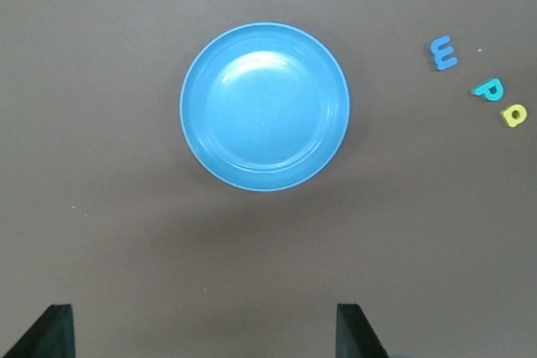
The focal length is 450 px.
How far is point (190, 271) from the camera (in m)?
0.58
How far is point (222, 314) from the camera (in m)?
0.59
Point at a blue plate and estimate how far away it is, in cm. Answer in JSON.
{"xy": [266, 93], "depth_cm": 53.5}
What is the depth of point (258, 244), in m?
0.57
